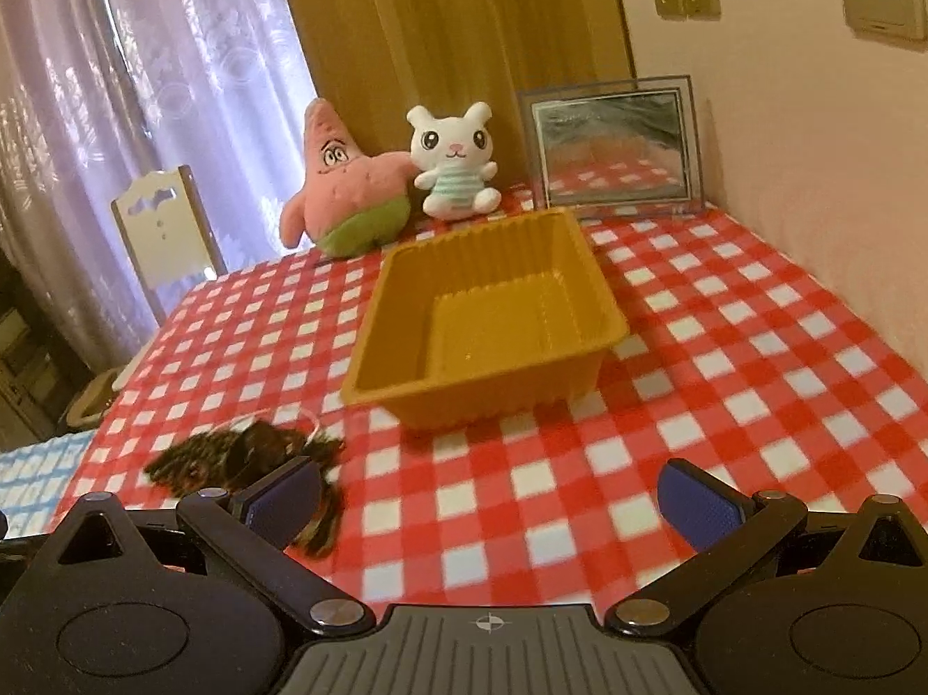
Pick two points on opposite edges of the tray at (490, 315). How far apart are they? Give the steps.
Physical size ≈ 21.2 cm
Edge pixels: (352, 353), (611, 287)
Apparent size = √((611 − 352)² + (353 − 287)²) = 267 px
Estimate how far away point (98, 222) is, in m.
1.50
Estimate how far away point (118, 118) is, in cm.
131.9
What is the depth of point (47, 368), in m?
1.68
